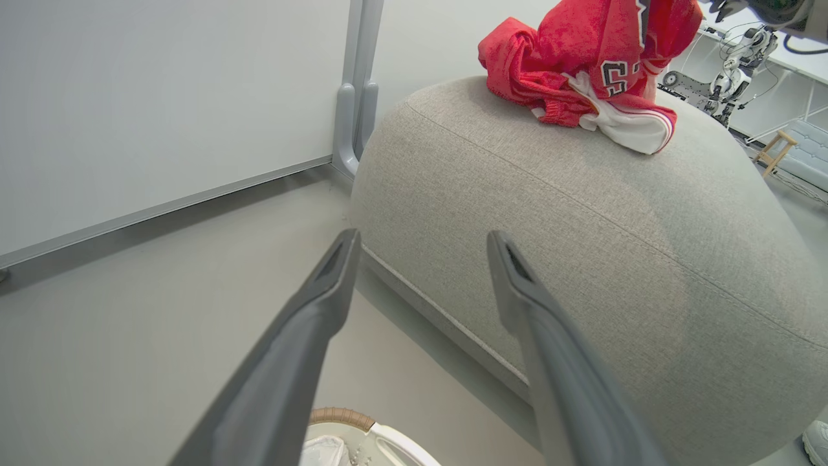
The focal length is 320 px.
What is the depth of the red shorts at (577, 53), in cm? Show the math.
Actual size ≈ 17.2 cm
Edge pixels: (491, 32), (658, 73)
Size in the image = √((658 - 491)² + (73 - 32)²) = 172 px
Depth = focal length · actual size / size in the image = 320 · 17.2 / 172 = 32.0 cm
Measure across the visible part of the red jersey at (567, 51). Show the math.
Actual size ≈ 17.6 cm
Edge pixels: (490, 32), (659, 74)
Size in the image = √((659 - 490)² + (74 - 32)²) = 174 px
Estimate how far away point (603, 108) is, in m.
0.34
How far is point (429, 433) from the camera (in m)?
0.41
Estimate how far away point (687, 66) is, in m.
2.73
